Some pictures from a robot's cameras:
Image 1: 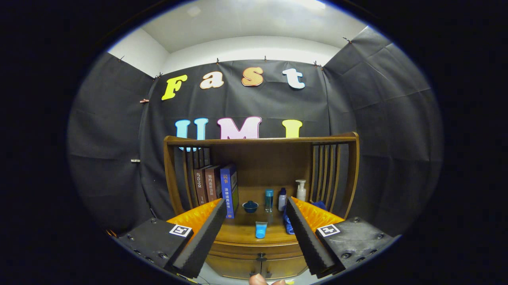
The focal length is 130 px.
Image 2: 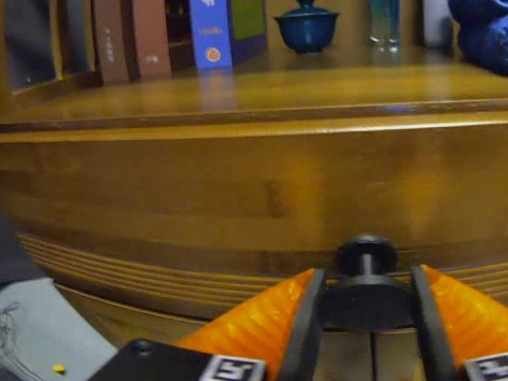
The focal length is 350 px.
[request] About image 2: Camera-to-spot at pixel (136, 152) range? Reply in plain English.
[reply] The distance between the lens and the spot at pixel (136, 152) is 16 centimeters.
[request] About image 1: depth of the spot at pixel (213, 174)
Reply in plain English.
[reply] Looking through the camera, the spot at pixel (213, 174) is about 47 centimeters away.
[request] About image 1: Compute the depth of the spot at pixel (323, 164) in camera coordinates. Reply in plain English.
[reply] From the lens, the spot at pixel (323, 164) is about 50 centimeters away.
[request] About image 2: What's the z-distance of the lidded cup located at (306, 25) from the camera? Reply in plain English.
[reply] The distance between the lens and the lidded cup located at (306, 25) is 32 centimeters.
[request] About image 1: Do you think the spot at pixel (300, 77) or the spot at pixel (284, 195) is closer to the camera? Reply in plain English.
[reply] When the spot at pixel (300, 77) and the spot at pixel (284, 195) are compared by distance to the camera, the closer is the spot at pixel (284, 195).
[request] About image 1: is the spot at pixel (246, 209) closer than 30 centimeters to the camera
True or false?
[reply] false
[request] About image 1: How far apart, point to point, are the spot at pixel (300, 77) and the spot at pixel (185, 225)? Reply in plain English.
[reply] The spot at pixel (300, 77) and the spot at pixel (185, 225) are 131 centimeters apart.
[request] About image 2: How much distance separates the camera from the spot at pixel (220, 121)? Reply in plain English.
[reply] The estimated depth of the spot at pixel (220, 121) from the camera is 15 centimeters.
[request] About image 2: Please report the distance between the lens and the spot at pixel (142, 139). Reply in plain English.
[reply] The spot at pixel (142, 139) has a depth from the camera of 15 centimeters.
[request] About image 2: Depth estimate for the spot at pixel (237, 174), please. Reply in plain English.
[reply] The estimated depth of the spot at pixel (237, 174) from the camera is 14 centimeters.
